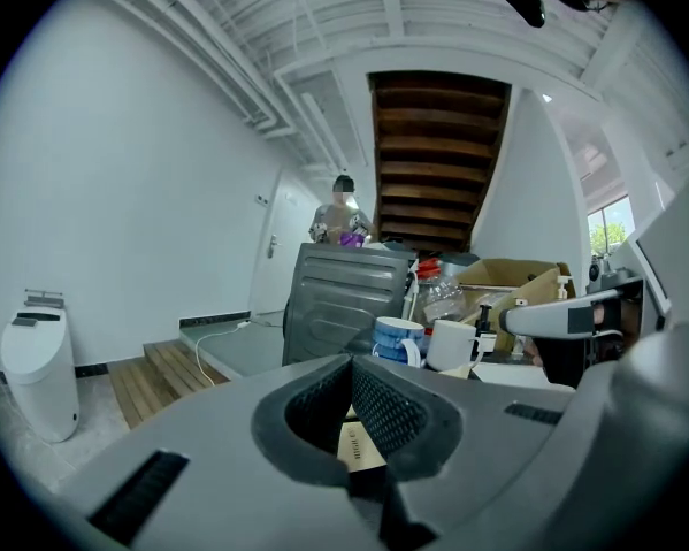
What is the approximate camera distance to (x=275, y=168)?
198.1 centimetres

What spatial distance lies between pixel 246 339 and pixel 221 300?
1.903 ft

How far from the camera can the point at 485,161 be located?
1280 millimetres

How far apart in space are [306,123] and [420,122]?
116.2 centimetres

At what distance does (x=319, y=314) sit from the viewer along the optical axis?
2.447ft

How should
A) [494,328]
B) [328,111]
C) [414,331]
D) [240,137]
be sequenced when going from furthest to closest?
1. [328,111]
2. [240,137]
3. [494,328]
4. [414,331]

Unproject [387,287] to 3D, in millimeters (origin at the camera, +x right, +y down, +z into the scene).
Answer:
(168, 46, 674)

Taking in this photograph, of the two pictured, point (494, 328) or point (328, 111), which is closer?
point (494, 328)

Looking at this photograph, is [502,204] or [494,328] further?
[502,204]

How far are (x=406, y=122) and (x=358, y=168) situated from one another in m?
1.391

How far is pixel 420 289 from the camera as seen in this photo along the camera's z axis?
73.1 centimetres

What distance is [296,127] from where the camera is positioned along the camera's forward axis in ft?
4.928

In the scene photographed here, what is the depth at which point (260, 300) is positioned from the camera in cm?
219.0

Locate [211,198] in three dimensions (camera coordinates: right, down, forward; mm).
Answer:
(-1238, -703, 1297)

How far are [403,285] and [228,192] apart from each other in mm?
1836

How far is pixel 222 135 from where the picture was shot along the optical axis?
1.171 m

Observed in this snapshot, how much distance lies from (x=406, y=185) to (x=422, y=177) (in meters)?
0.218

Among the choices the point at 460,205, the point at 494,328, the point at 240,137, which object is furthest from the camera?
the point at 460,205

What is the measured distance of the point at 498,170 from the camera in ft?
4.486

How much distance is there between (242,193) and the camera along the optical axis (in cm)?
162.0

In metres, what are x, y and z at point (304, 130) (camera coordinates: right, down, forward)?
(-0.486, -1.713, 1.661)

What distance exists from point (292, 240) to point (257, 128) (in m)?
1.636

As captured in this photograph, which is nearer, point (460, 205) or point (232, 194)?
point (232, 194)
